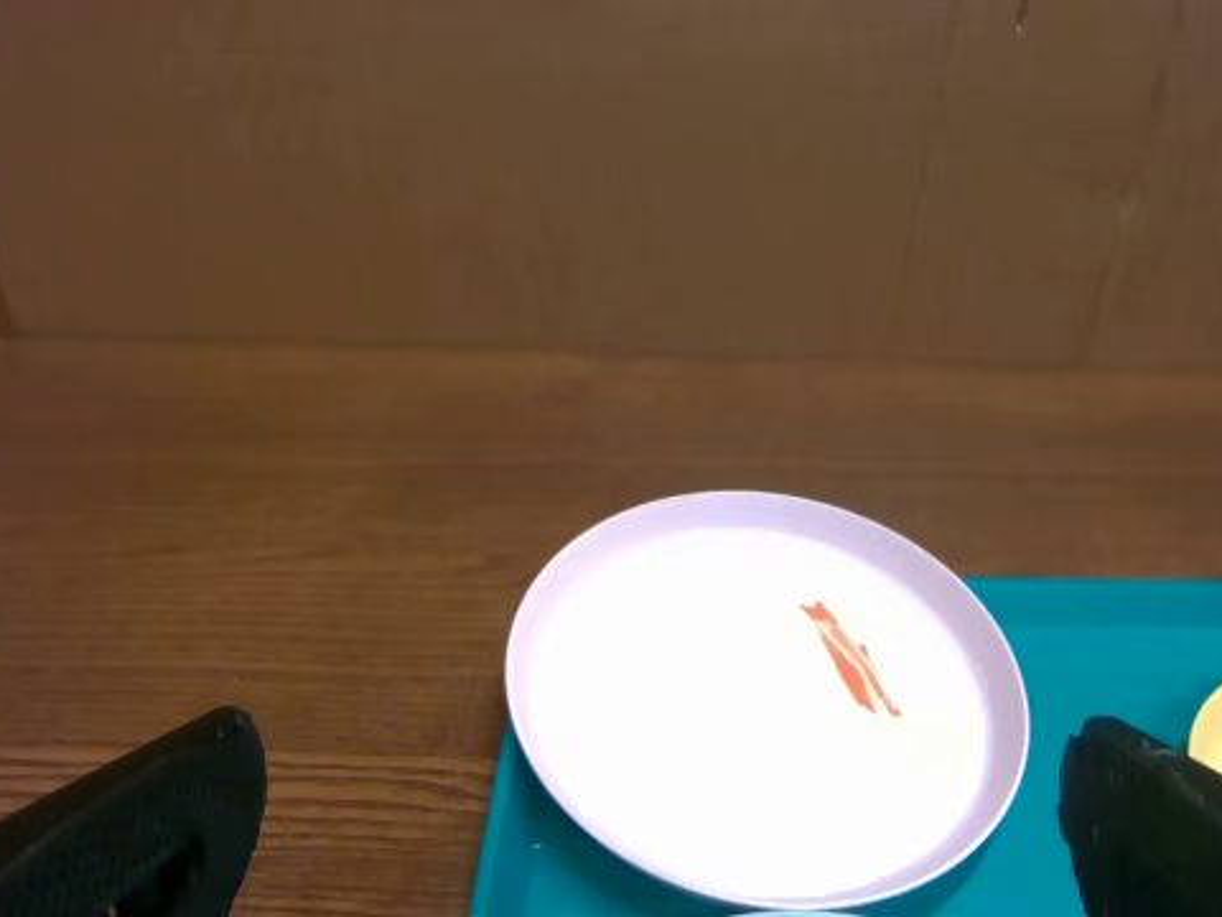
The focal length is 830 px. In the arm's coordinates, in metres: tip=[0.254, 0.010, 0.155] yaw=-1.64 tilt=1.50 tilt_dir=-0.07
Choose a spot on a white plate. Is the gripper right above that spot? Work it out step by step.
White plate: pixel (795, 790)
Where the gripper would land: below the image
Error right in the image ≈ 0.050 m
Error up in the image ≈ 0.118 m
Image right, in the arm's axes = (cos(yaw), sin(yaw)) = (cos(-1.64), sin(-1.64)) = (-0.069, -0.998)
Image up, in the arm's axes = (-sin(yaw), cos(yaw)) = (0.998, -0.069)
Move = error right · image right + error up · image up = 0.050 · (-0.069, -0.998) + 0.118 · (0.998, -0.069) = (0.114, -0.058) m
Goal = tip + move = (0.254, 0.010) + (0.114, -0.058) = (0.368, -0.048) m
Length of the move = √(0.114² + (-0.058)²) = 0.128 m
Lined up (within 0.02 m)? 0.128 ≥ 0.02, so no
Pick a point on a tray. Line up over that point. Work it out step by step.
Tray: pixel (1129, 645)
Where the gripper would land: below the image
Error right in the image ≈ 0.204 m
Error up in the image ≈ 0.199 m
Image right, in the arm's axes = (cos(yaw), sin(yaw)) = (cos(-1.64), sin(-1.64)) = (-0.069, -0.998)
Image up, in the arm's axes = (-sin(yaw), cos(yaw)) = (0.998, -0.069)
Move = error right · image right + error up · image up = 0.204 · (-0.069, -0.998) + 0.199 · (0.998, -0.069) = (0.185, -0.217) m
Goal = tip + move = (0.254, 0.010) + (0.185, -0.217) = (0.439, -0.207) m
Length of the move = √(0.185² + (-0.217)²) = 0.285 m
Lined up before moving (within 0.02 m)? 0.285 ≥ 0.02, so no
